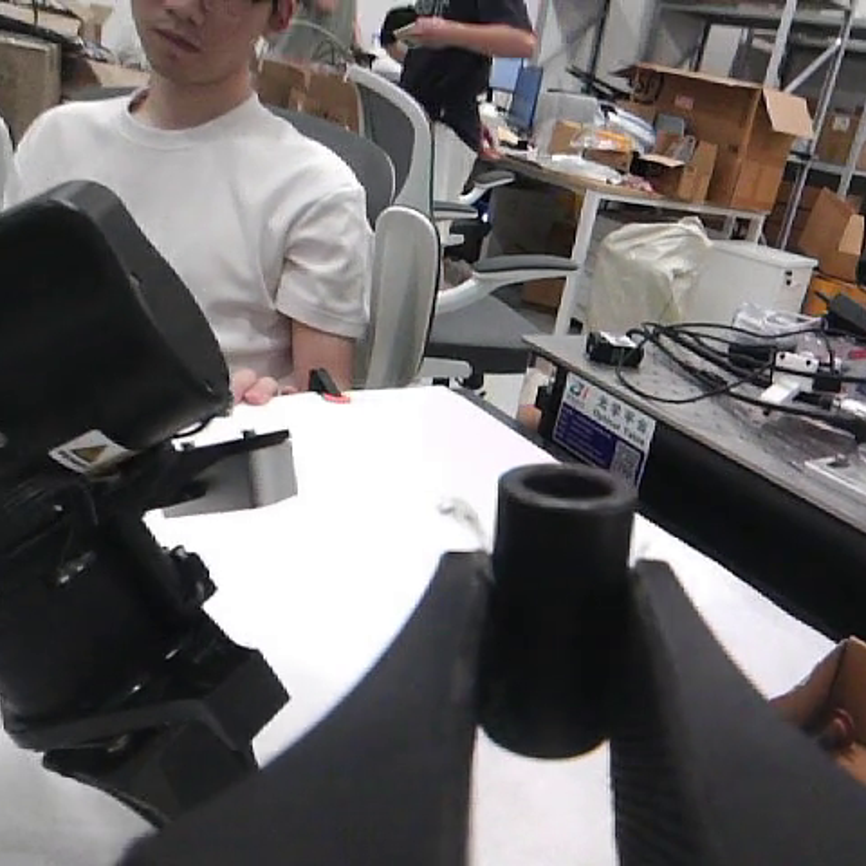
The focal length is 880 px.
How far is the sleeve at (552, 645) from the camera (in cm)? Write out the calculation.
Actual span ≈ 3.7 cm
Edges: (540, 759), (573, 467)
Span in the image = √((573 − 540)² + (759 − 467)²) = 294 px
Distance = focal length × actual span / span in the image = 880 × 3.7 / 294 = 11.1 cm
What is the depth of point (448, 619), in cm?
9.8
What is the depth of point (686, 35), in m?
5.66
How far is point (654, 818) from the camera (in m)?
0.08
